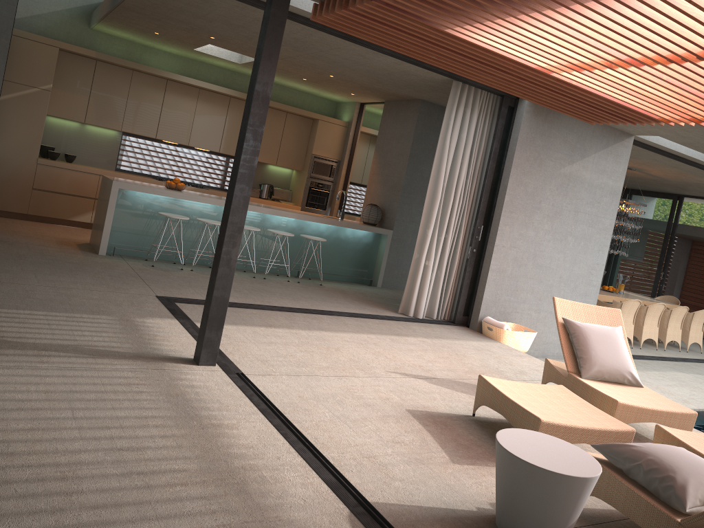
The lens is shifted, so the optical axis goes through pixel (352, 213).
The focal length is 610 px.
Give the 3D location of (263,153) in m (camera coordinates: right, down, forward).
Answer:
(-1.53, -1.03, 10.50)

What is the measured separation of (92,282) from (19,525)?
3959 mm

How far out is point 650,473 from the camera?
9.34ft

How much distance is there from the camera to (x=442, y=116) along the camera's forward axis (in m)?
9.50

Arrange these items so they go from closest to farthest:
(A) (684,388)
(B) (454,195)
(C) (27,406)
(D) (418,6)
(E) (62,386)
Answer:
(C) (27,406) < (E) (62,386) < (D) (418,6) < (B) (454,195) < (A) (684,388)

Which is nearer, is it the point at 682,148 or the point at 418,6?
the point at 418,6

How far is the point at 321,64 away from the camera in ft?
26.9

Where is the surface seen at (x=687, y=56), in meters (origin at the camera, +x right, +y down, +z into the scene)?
(2.37, -1.11, 4.29)

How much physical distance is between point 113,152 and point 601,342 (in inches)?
303

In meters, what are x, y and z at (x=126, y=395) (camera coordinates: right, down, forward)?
(-1.24, 1.00, 3.34)

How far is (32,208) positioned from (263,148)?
3.69 m

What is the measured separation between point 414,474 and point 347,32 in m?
3.83

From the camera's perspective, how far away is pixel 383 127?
10005 millimetres

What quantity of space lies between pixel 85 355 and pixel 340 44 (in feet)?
14.5

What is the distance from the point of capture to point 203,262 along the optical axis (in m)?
8.04

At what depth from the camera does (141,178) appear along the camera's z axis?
930cm

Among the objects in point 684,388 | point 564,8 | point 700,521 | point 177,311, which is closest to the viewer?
point 700,521

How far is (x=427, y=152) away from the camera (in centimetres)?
946

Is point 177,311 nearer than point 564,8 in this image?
No

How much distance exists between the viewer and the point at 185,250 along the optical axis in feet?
25.9

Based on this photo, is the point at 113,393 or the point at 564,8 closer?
the point at 113,393

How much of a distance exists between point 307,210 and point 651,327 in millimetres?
6421

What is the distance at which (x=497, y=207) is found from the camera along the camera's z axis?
7.54m
